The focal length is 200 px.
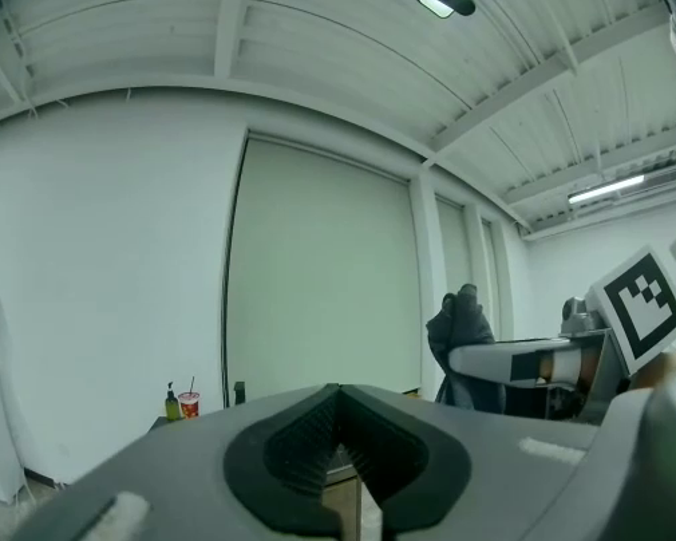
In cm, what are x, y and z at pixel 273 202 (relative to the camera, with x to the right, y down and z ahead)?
(-40.8, -43.8, 123.8)

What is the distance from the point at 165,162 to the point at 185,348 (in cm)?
102.3

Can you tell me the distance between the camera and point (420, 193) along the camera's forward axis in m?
1.777

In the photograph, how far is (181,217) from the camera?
2.859ft

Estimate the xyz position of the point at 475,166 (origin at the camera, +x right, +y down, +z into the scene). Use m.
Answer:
(1.569, -1.210, 1.947)

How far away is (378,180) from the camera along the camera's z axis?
1.722 m

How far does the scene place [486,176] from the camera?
2.076 metres

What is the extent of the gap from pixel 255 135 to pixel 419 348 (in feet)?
6.831

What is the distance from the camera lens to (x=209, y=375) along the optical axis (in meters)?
0.791

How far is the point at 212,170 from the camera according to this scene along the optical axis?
3.231 ft

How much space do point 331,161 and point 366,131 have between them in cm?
42.1

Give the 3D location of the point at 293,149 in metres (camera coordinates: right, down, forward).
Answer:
(-0.326, -0.920, 1.398)

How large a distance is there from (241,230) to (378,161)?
129.1 cm

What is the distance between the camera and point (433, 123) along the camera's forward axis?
153.9cm

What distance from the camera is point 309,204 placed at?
1355mm

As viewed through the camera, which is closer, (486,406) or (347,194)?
(486,406)

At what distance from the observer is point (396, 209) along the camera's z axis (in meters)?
1.744

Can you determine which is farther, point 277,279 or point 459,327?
point 277,279

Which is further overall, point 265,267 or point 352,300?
point 352,300

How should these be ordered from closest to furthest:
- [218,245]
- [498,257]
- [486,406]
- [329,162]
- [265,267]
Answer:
[486,406]
[218,245]
[265,267]
[329,162]
[498,257]

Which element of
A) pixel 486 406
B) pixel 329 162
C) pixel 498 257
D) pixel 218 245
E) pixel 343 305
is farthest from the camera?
pixel 498 257

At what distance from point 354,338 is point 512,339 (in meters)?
2.486

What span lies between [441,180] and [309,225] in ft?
5.099
